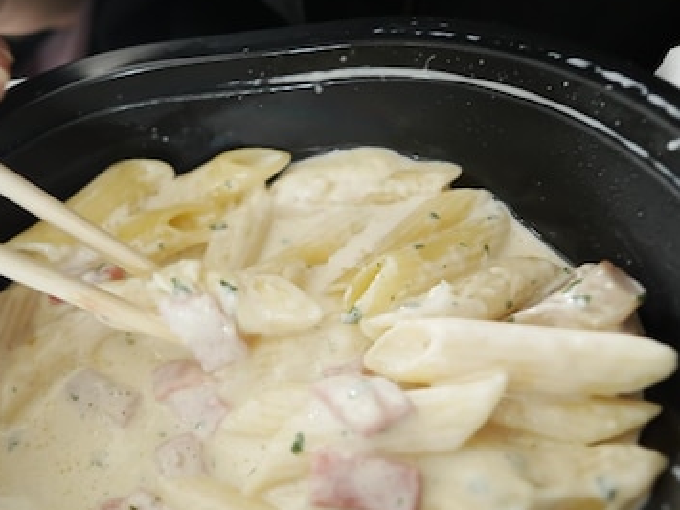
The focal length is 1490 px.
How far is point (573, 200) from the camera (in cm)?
24.9
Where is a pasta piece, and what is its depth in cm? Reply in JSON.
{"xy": [520, 357], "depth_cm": 22.3}
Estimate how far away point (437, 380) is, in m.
0.23
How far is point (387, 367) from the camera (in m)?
0.23
